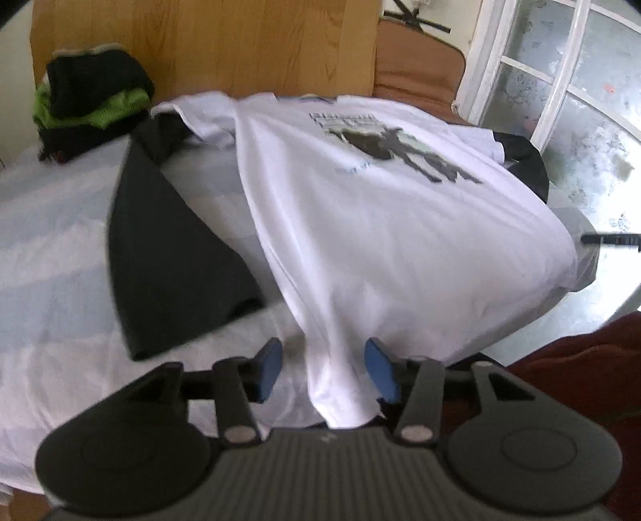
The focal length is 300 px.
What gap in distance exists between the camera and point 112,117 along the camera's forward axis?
0.299 m

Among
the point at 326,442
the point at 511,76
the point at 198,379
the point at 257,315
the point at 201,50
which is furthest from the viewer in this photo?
the point at 511,76

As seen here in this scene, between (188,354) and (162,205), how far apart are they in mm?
121

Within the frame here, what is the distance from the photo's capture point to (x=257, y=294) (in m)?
0.177

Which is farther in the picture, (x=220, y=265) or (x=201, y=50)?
(x=201, y=50)

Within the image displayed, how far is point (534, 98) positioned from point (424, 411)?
0.881 m

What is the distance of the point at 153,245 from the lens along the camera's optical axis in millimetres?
181

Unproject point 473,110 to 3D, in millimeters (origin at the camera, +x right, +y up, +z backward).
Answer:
(449, 494, -716)

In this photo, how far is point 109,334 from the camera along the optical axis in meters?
0.150

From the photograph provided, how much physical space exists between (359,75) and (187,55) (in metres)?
0.395

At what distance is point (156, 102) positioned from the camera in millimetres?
463

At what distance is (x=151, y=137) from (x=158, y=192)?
0.092 m

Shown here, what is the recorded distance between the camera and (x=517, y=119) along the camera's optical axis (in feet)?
2.035

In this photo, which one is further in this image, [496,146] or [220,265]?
[496,146]

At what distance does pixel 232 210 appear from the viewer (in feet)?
0.800

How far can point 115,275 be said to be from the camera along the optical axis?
0.168 m

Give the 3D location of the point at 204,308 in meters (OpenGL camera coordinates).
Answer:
(-0.069, -0.020, -0.166)

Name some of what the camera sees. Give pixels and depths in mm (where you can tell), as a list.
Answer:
- honey-brown wooden headboard [224, 44]: 440 mm
- white cotton T-shirt [384, 257]
- black garment [168, 257]: 179 mm
